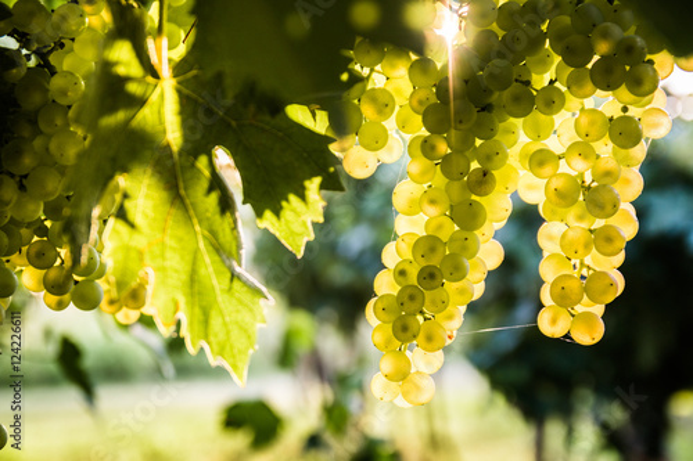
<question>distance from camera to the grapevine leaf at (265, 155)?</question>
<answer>38.6 centimeters</answer>
